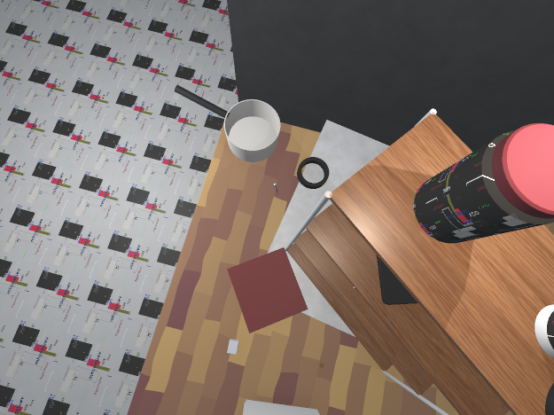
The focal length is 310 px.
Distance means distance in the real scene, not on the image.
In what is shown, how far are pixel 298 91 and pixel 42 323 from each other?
155.9 centimetres

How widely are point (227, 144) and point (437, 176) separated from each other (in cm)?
78.7

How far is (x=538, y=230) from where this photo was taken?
37.3 cm

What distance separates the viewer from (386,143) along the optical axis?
1242 mm

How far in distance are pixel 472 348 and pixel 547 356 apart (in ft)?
0.269

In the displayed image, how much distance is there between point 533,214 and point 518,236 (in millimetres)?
165

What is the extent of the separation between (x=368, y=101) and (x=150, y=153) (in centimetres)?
119.3

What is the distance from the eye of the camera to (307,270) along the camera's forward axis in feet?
3.062

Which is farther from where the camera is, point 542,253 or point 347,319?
point 347,319

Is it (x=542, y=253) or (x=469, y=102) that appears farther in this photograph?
(x=469, y=102)

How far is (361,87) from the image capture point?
3.186 ft

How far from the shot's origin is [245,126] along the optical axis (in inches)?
41.00

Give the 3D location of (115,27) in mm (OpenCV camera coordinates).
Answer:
(-966, -1079, 1877)

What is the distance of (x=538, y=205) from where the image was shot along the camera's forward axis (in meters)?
0.228

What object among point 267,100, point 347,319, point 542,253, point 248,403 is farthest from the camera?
point 267,100

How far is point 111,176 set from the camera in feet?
5.430

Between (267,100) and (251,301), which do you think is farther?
(267,100)

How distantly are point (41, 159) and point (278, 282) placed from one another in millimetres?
1555

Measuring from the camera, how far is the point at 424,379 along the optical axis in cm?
69.5

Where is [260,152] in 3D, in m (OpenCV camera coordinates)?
(-0.051, -0.166, 0.944)

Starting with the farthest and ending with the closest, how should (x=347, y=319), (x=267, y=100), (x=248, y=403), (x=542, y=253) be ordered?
(x=267, y=100), (x=347, y=319), (x=248, y=403), (x=542, y=253)

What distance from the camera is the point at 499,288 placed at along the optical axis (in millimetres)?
354

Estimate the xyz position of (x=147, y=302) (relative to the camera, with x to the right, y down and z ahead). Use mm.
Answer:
(-628, 463, 1515)
